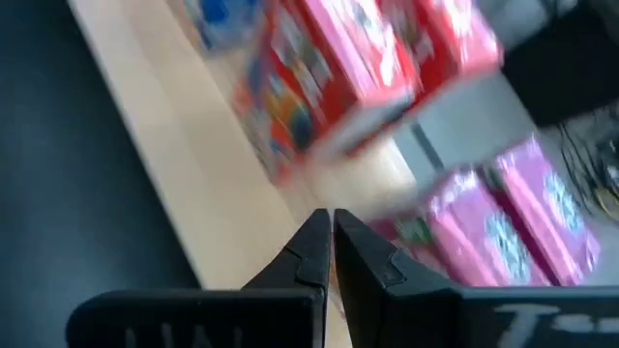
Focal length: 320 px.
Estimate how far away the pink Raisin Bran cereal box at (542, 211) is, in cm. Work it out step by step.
Physical size ≈ 6.6 cm
Endpoints: (505, 151), (583, 277)
Size in the image = sqrt((583 - 505)^2 + (277 - 151)^2) = 148 px
Distance = focal length * physical size / size in the image = 320 * 6.6 / 148 = 14.3 cm
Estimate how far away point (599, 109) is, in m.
1.815
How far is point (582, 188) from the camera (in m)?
2.009
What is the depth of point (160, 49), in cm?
23.2
